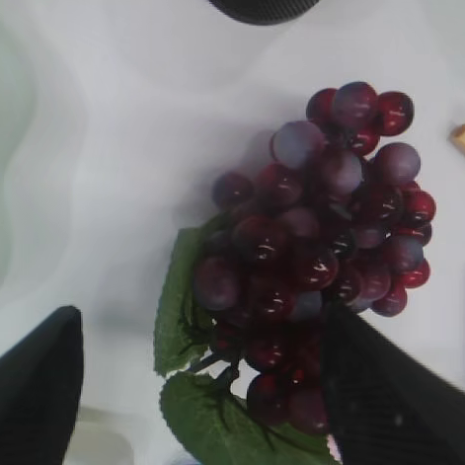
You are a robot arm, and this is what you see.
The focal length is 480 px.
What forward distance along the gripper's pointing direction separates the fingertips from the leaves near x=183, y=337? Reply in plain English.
The axial distance from the jaws to the leaves near x=183, y=337 is 52mm.
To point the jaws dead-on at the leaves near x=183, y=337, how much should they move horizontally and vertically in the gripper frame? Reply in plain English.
In the gripper frame, pointing the fingers straight at the leaves near x=183, y=337 calls for a shift of 7mm to the left and 37mm down.
